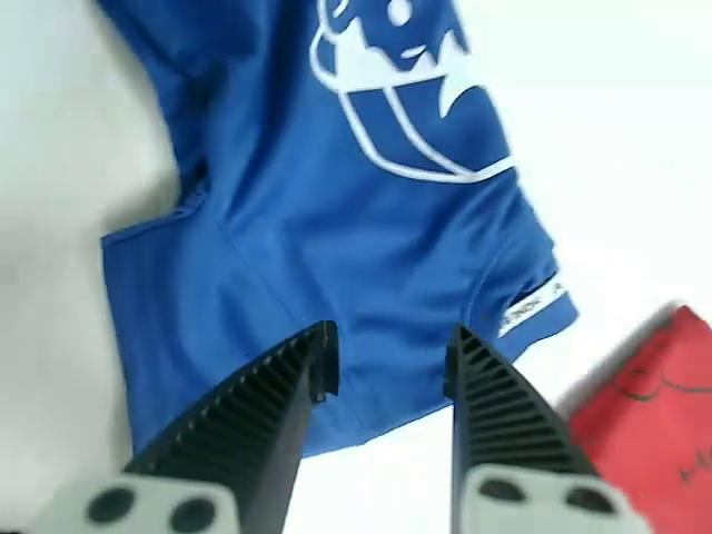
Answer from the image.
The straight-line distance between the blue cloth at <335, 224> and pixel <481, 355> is 4.7 inches.
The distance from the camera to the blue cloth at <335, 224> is 8.7 inches.
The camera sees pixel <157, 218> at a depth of 8.3 inches.
